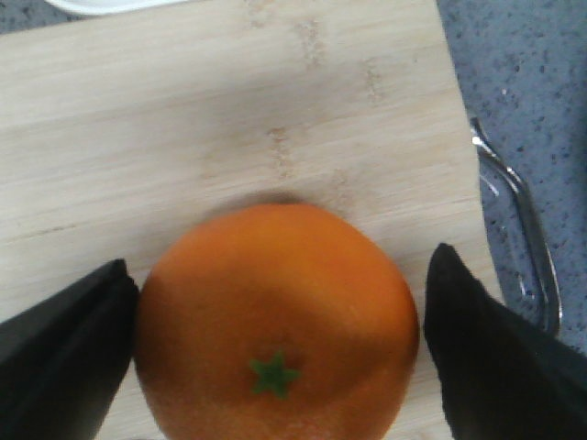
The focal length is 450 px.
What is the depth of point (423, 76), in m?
0.167
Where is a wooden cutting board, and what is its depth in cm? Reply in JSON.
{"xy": [151, 121], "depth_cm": 15.8}
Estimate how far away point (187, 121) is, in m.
0.159
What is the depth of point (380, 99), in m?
0.165
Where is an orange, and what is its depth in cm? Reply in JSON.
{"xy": [278, 323], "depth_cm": 9.8}
